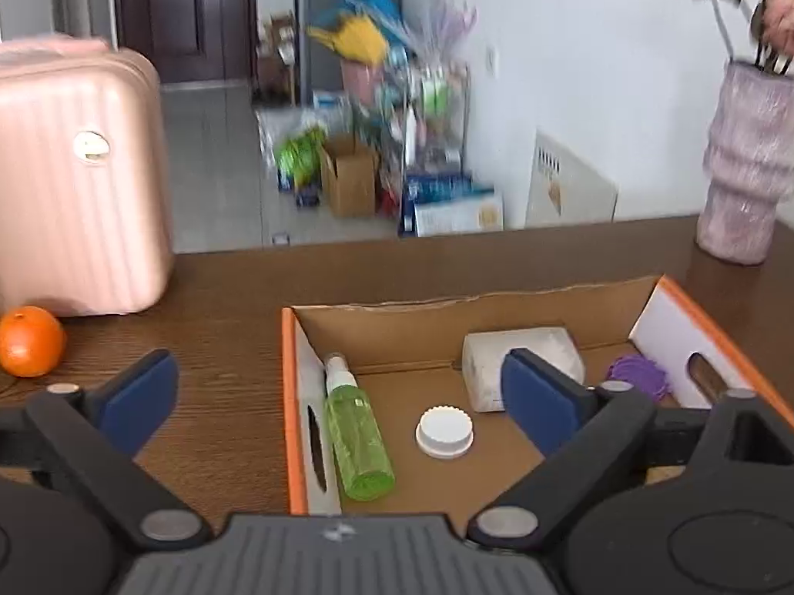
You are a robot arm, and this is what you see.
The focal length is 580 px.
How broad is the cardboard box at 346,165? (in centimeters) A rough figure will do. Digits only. 23
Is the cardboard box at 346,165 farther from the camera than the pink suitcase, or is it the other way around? cardboard box
